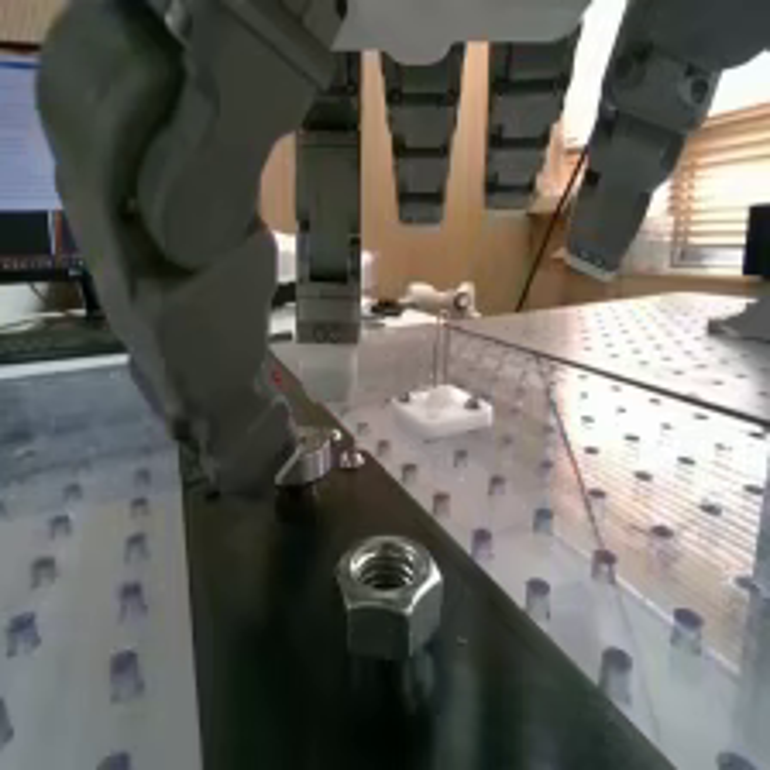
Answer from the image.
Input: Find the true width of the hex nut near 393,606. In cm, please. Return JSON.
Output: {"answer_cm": 1.8}
